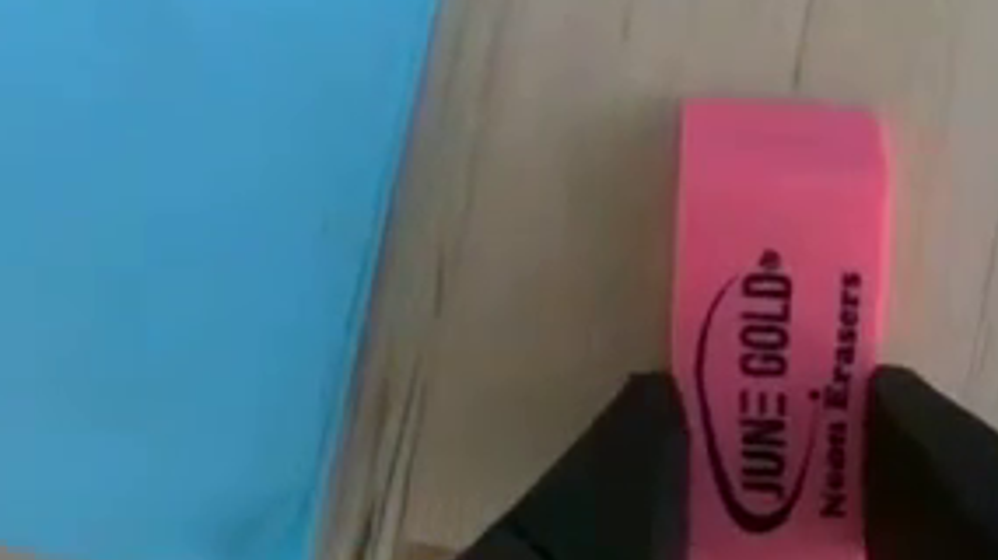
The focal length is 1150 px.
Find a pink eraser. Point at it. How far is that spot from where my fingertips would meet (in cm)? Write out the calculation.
Where the fingertips would meet: pixel (775, 424), depth ~ 10.9 cm
Pink eraser: pixel (782, 208), depth ~ 8.7 cm
Ahead = object depth - fingertip depth = 8.7 - 10.9 = -2.2 cm
Right of the fingertips ~ -0.2 cm
Down from the fingertips ~ -2.0 cm
Total distance = sqrt(ahead**2 + right**2 + down**2) = sqrt((-2.2)**2 + (-0.2)**2 + (-2.0)**2) = 3.0 cm
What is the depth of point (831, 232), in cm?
8.7
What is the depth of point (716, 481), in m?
0.09
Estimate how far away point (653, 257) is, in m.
0.09
